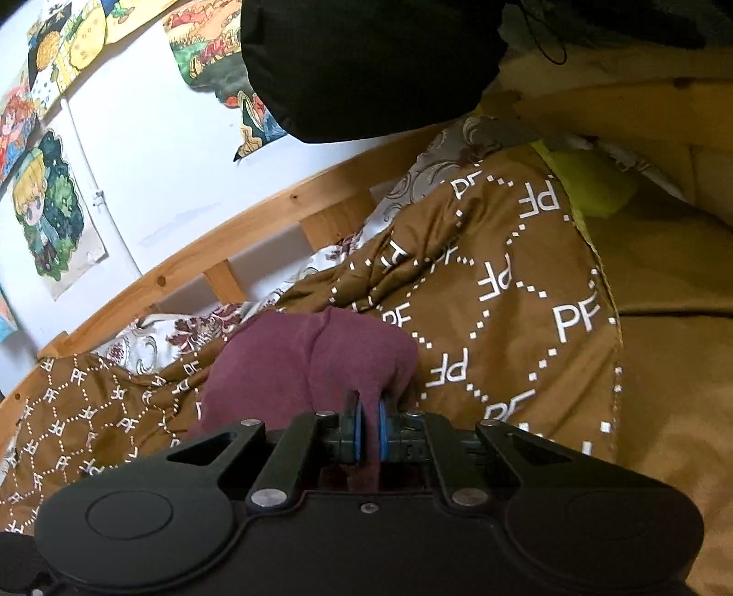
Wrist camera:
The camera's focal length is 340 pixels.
Query: From this vantage point, how far off is point column 450, row 310? Round it. Tell me briefly.
Result: About 26 cm.
Query: Point column 474, row 339 and point column 81, row 306: which of them is farther from the lens? Answer in a sentence.
Result: Point column 81, row 306 is the farther one.
Query: Is the gap between the camera and point column 283, row 102 smaller than 14 cm? (Y/N)
Result: N.
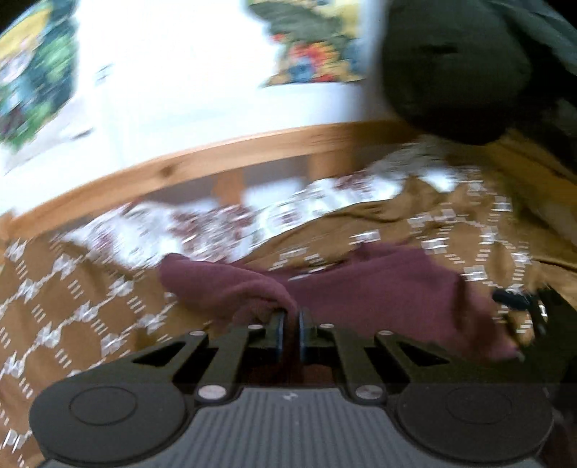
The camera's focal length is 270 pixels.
Query: From this vantage point, how far off is point column 154, row 118? Round it. Tell me briefly.
Result: About 42 cm.
Query: Point column 502, row 154 and point column 74, row 205: which of them is farther from the lens? Answer in a sentence.
Result: Point column 502, row 154 is the farther one.
Query: Is the gap between the camera and point column 244, row 68 smaller than 29 cm? (Y/N)
Result: N.
